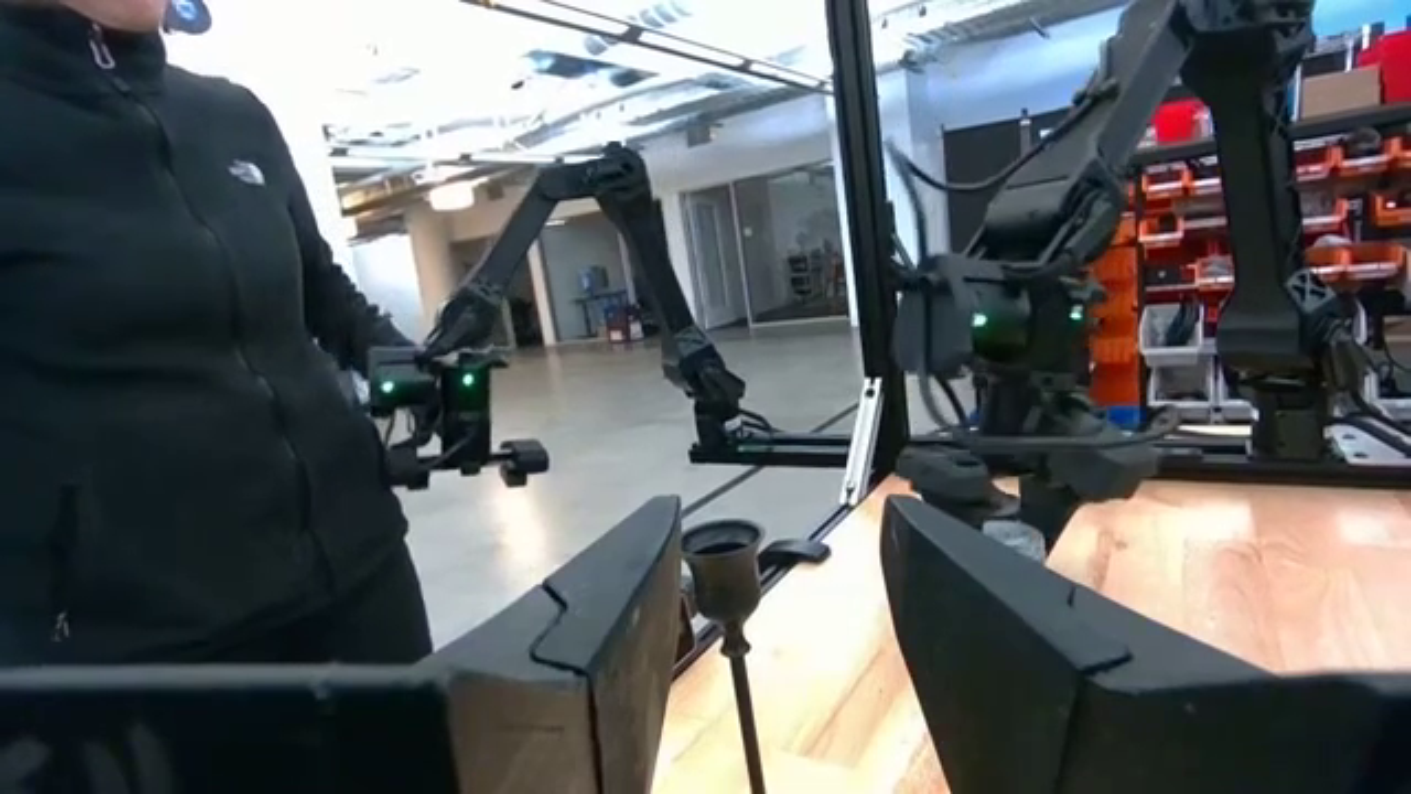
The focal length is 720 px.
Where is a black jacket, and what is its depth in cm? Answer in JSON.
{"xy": [203, 510], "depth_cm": 45.6}
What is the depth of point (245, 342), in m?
0.50
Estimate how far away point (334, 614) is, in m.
0.54
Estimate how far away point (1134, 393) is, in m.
2.29
